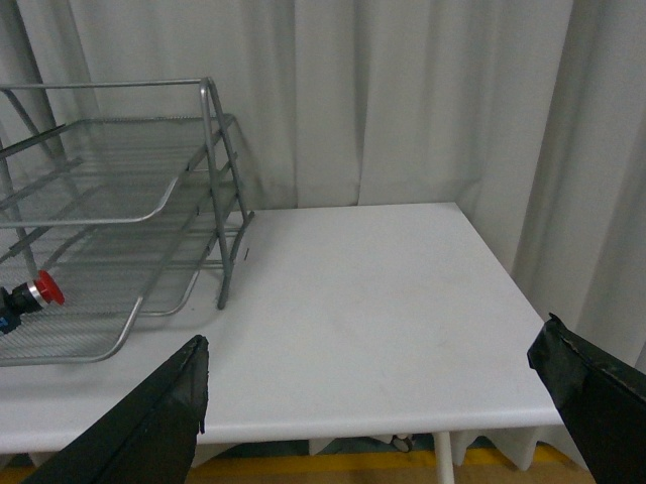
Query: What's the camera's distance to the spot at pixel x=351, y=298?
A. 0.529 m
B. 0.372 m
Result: A.
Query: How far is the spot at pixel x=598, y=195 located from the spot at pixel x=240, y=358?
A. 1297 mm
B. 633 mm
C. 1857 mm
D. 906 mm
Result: B.
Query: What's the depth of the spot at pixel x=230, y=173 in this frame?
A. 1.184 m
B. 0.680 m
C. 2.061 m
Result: B.
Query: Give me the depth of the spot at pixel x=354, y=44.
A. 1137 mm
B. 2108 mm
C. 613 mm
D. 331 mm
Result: C.
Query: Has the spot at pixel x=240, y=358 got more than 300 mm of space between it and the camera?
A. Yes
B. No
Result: A.
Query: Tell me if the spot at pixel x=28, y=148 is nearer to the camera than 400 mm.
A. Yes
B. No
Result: B.
